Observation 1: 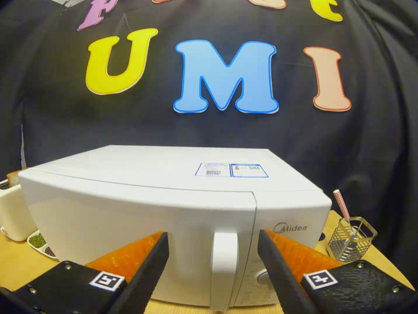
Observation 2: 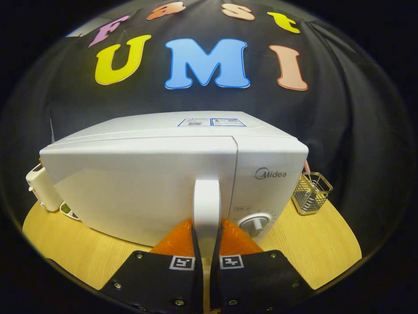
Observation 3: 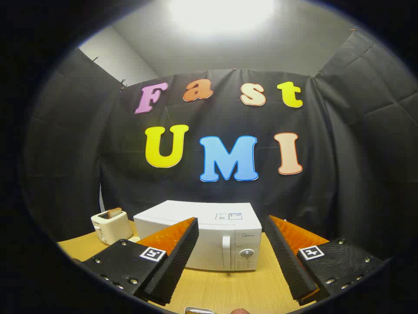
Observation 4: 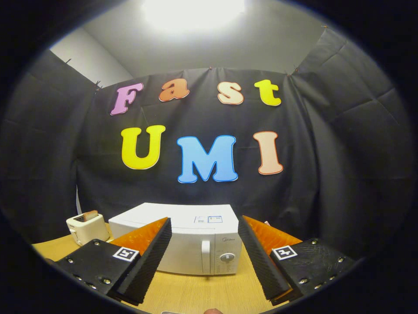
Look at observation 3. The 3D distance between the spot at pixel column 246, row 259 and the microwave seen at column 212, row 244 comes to 117 millimeters.
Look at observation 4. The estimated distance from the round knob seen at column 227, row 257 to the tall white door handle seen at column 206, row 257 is 57 millimeters.
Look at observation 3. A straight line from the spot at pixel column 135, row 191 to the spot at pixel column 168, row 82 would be 983 millimeters long.
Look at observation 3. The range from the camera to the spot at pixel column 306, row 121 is 756 millimeters.
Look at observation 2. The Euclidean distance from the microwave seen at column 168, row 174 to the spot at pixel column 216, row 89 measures 487 millimeters.
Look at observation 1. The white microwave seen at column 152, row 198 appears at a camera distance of 142 millimeters.
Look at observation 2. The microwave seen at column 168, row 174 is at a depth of 114 millimeters.
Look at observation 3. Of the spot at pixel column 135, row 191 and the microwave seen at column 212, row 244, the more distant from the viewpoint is the spot at pixel column 135, row 191.
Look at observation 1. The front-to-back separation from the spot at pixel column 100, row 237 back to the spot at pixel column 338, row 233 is 159 millimeters.
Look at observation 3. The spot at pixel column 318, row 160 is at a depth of 668 millimeters.
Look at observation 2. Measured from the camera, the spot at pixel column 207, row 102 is 504 millimeters away.
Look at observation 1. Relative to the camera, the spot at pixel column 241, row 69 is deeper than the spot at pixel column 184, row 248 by 396 millimeters.
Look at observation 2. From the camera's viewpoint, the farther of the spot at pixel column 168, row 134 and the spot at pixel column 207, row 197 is the spot at pixel column 168, row 134.
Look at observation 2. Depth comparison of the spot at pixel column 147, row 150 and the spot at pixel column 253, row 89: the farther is the spot at pixel column 253, row 89.
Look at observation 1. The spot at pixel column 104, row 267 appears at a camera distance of 82 millimeters.
